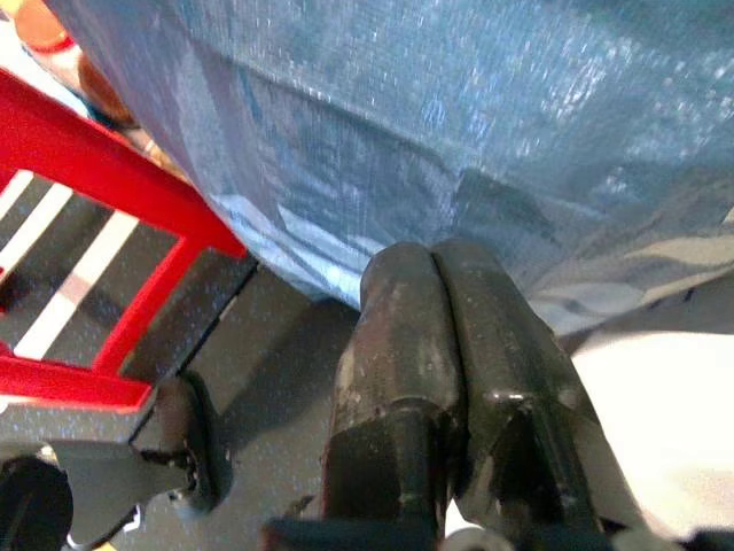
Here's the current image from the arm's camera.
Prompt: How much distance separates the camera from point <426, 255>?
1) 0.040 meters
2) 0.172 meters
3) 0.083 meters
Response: 3

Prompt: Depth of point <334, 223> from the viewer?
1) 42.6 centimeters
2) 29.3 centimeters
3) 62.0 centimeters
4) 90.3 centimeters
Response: 2

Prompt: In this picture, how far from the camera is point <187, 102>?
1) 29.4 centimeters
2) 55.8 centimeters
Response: 1

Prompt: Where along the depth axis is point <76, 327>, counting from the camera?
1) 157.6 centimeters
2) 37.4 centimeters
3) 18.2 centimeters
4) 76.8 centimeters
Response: 4

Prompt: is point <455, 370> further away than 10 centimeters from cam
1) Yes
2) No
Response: 2

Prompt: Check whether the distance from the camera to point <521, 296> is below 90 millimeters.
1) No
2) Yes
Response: 2

